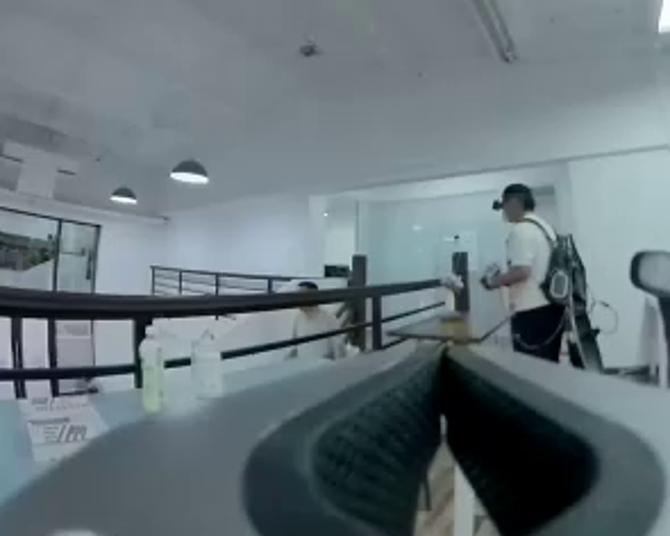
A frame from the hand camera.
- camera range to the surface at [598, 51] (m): 2.43
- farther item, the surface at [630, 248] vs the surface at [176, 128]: surface at [176, 128]
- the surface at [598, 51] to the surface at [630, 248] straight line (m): 2.22
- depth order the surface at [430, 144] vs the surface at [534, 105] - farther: surface at [430, 144]
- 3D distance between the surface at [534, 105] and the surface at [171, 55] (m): 4.52
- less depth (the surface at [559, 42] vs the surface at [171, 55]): surface at [559, 42]
